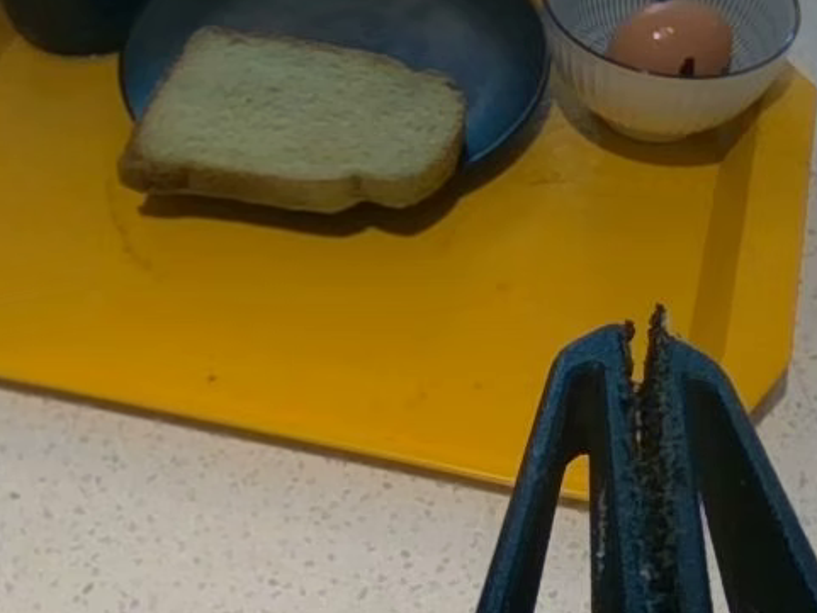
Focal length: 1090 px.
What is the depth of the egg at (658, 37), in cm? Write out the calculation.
Actual span ≈ 5.4 cm
Edge pixels: (614, 37), (731, 37)
Apparent span = 731 - 614 = 117 px
Depth = focal length · actual span / apparent span = 1090 · 5.4 / 117 = 50.3 cm
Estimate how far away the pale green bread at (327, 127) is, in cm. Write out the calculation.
Actual span ≈ 13.5 cm
Edge pixels: (150, 106), (460, 143)
Apparent span = √((460 - 150)² + (143 - 106)²) = 312 px
Depth = focal length · actual span / apparent span = 1090 · 13.5 / 312 = 47.2 cm
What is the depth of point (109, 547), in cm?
38.4
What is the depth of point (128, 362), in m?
0.429
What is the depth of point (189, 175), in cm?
45.1
